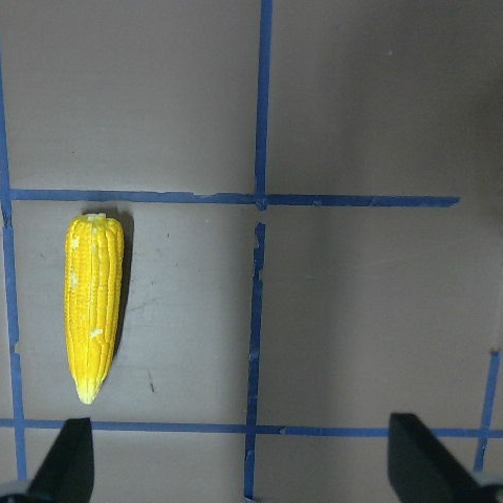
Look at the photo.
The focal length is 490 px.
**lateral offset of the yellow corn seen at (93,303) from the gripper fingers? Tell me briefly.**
4.2 inches to the left, more or less.

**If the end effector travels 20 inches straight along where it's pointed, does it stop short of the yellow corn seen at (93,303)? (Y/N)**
N

